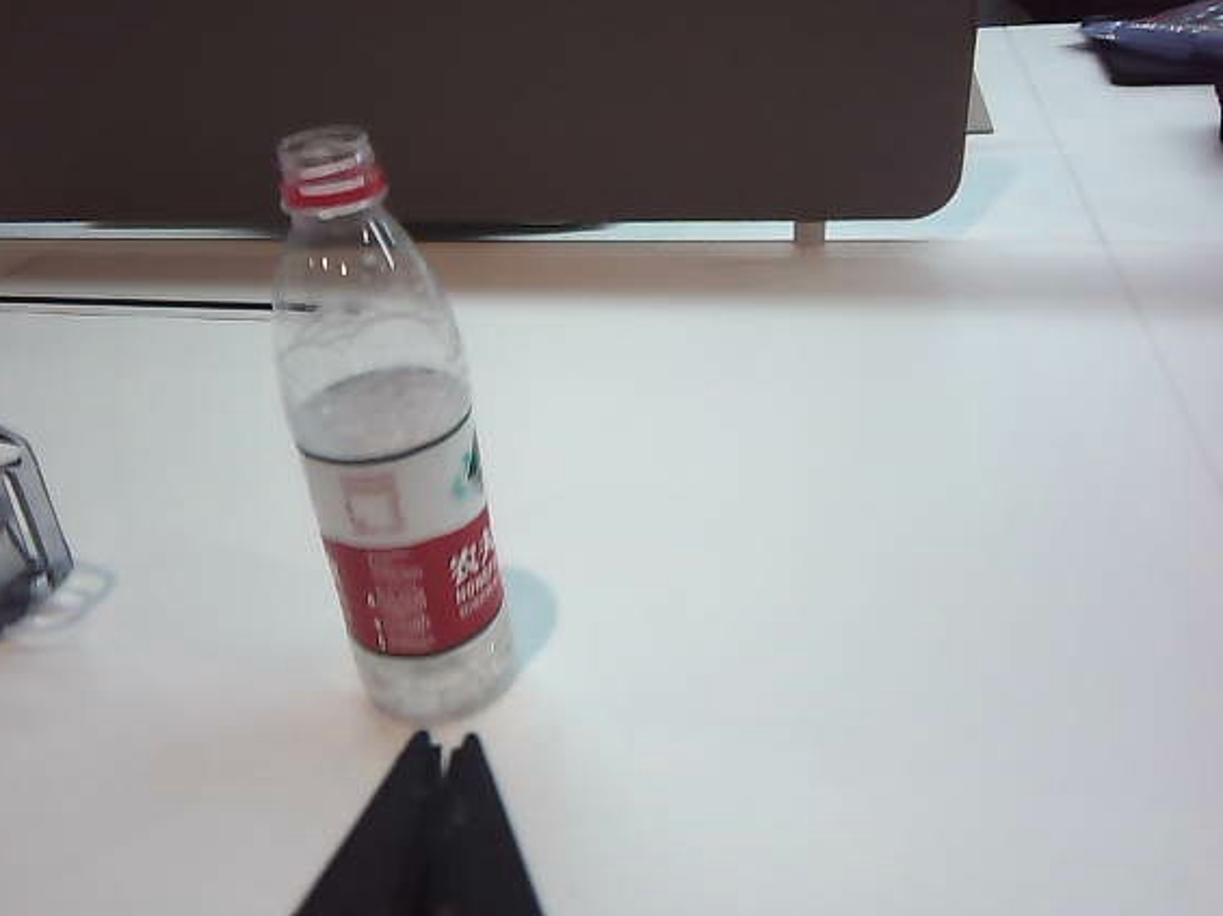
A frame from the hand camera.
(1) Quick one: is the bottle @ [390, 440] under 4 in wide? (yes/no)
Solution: yes
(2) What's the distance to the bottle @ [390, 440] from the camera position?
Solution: around 321 mm
